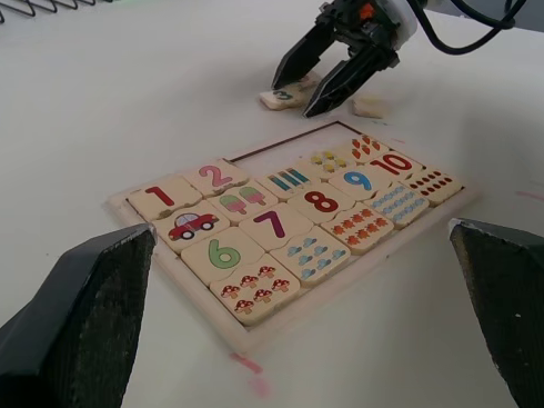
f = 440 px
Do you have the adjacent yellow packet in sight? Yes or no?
no
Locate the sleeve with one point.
I can't find the sleeve in this picture.
Is a red car visible? Yes or no?
yes
